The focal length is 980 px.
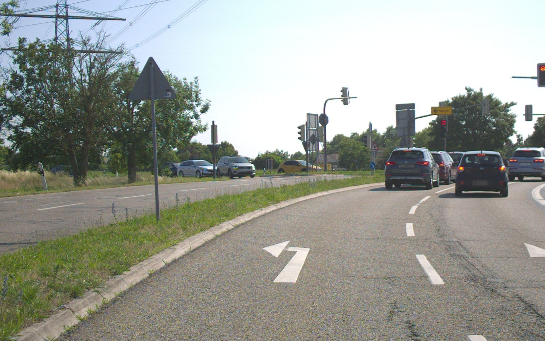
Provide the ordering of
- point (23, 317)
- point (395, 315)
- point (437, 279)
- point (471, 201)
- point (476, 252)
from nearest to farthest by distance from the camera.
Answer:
point (23, 317)
point (395, 315)
point (437, 279)
point (476, 252)
point (471, 201)

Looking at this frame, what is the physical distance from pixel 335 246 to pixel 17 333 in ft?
27.0

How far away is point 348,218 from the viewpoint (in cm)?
2060

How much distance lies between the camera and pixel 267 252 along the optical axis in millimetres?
13990

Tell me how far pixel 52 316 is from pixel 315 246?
7.27 m

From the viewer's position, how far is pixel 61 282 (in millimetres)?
9444

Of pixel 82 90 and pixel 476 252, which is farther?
pixel 82 90

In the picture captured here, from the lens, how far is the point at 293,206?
24923mm

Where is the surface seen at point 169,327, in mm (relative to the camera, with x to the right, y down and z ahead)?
(-871, 1311, 8266)

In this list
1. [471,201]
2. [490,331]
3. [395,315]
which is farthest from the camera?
[471,201]

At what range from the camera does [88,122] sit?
41.8m

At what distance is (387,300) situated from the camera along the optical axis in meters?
9.75

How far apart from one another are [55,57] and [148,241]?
28.0 metres

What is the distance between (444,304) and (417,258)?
154 inches

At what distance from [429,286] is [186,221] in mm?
7359

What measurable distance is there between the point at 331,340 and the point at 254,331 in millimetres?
717

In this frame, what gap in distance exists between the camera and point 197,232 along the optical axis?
15.9m

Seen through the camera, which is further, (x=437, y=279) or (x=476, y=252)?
(x=476, y=252)

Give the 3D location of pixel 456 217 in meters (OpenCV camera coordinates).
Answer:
(4.07, 1.03, 21.76)

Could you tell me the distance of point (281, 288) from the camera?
10.4m

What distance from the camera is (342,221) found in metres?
20.0

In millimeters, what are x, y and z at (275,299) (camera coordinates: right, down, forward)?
(32, 1269, 9714)

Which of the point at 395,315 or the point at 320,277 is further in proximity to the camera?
the point at 320,277
